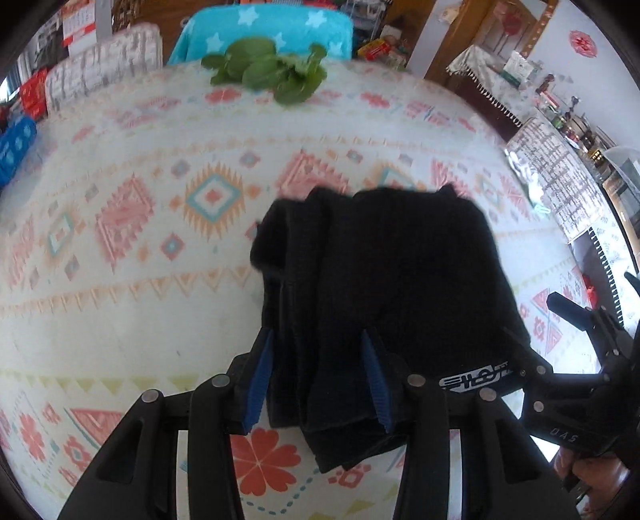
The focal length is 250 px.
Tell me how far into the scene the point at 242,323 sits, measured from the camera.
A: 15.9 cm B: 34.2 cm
A
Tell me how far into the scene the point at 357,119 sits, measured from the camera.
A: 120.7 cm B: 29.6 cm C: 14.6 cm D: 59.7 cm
B
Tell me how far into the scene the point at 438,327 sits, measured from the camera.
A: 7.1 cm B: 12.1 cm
B
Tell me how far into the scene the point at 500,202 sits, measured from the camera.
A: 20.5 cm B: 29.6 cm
B
